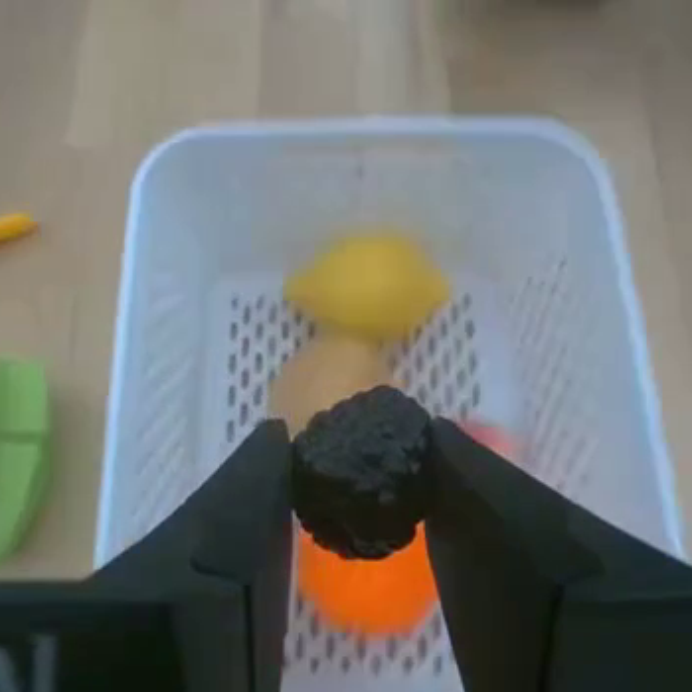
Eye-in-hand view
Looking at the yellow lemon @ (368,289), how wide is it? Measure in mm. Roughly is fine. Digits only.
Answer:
46
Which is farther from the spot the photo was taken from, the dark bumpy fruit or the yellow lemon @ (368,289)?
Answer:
yellow lemon
